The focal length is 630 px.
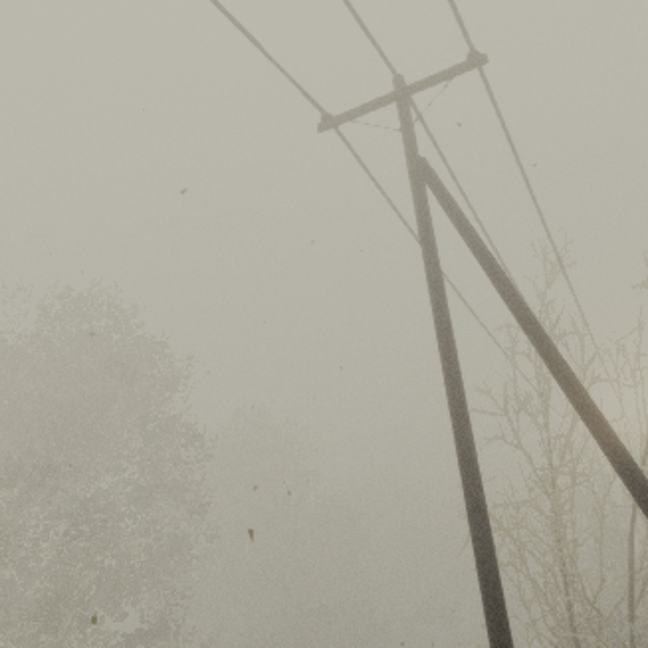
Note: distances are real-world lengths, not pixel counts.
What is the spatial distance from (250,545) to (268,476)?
5.46 m

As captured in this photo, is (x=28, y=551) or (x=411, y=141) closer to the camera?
(x=411, y=141)

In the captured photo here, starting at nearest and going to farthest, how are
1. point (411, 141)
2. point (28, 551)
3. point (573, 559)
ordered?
1. point (411, 141)
2. point (573, 559)
3. point (28, 551)

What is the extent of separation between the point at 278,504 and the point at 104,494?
19021 millimetres

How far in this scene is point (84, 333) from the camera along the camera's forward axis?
2761 centimetres

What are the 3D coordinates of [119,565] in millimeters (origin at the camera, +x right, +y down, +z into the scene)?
(-7942, 9617, 27021)

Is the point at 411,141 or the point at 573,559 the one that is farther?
the point at 573,559

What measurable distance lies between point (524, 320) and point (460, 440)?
172cm

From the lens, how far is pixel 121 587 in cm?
2377

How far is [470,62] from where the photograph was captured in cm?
936

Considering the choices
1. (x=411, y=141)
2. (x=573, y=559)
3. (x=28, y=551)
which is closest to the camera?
(x=411, y=141)

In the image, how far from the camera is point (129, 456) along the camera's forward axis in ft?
89.3

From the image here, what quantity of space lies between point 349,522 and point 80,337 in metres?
28.9

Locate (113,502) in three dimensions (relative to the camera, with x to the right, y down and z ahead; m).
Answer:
(-7.96, 6.88, 26.13)

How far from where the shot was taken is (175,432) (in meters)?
27.7

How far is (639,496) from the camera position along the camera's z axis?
6692mm

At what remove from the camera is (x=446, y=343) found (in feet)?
27.3

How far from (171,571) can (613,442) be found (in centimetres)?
2711
